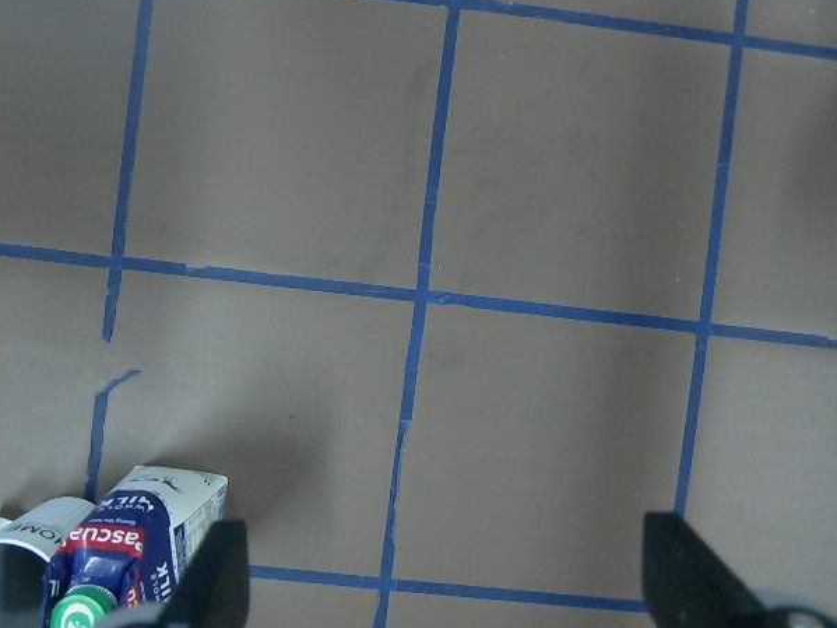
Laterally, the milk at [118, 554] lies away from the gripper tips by 16.5 centimetres to the left.
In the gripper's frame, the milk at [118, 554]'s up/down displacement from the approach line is 10.8 centimetres down.
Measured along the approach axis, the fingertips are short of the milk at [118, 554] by 18.9 centimetres.
